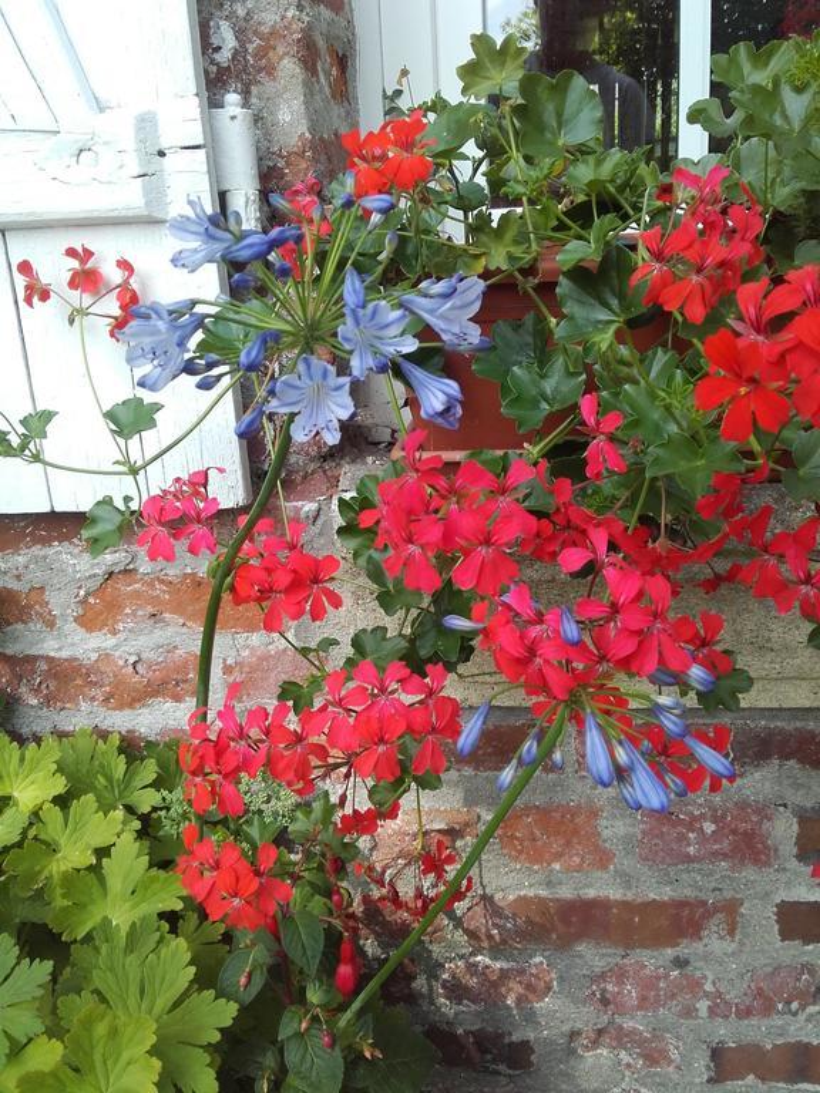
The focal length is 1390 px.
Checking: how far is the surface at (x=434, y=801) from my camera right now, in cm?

112.2 centimetres

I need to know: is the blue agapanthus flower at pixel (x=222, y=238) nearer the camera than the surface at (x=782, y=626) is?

Yep

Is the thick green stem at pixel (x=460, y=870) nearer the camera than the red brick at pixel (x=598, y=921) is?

Yep

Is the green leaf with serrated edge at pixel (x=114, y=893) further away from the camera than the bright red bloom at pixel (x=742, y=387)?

Yep

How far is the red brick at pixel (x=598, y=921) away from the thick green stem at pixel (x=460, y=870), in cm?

32.2 centimetres

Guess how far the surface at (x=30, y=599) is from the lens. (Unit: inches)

45.9 inches

